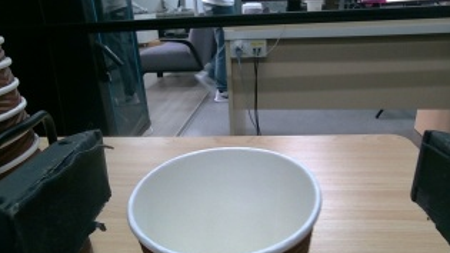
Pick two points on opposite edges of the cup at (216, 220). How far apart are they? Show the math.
Physical size ≈ 7.5 cm
Edges: (129, 220), (316, 220)
Apparent size = 316 - 129 = 187 px
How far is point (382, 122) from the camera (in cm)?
217.0
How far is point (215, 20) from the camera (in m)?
1.057
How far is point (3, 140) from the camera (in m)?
0.173
